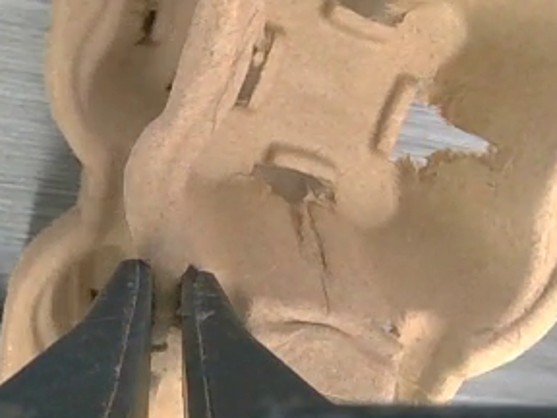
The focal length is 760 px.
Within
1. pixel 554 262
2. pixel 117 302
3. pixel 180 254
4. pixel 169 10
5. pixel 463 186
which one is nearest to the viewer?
pixel 117 302

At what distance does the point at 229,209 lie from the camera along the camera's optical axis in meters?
0.171

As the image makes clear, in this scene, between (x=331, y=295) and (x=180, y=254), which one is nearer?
(x=180, y=254)

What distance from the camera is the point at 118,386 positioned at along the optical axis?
86mm

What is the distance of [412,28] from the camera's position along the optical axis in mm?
177

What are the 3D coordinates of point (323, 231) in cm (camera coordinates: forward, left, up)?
(18.2, -1.0, -0.5)

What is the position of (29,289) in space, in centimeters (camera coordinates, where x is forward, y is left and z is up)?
(20.6, 7.0, -2.3)

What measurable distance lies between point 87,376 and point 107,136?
127 mm

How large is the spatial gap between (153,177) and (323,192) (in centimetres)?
6.0

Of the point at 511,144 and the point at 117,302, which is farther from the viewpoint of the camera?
the point at 511,144

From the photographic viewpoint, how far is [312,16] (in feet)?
0.556

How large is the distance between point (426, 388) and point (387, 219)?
0.138ft

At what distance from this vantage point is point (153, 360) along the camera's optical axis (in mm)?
146

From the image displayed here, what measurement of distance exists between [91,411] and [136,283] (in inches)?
2.06

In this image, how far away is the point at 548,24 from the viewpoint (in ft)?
0.538

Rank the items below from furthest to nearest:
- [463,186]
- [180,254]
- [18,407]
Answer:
[463,186] → [180,254] → [18,407]

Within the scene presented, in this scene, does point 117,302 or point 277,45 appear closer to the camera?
point 117,302

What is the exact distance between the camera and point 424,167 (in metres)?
0.194

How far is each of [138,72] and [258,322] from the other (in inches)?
3.83

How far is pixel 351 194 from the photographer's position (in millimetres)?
187

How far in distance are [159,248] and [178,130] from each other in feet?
0.073

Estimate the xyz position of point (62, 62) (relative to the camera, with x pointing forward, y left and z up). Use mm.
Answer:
(204, 60, 41)

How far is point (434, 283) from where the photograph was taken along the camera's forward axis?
0.178m
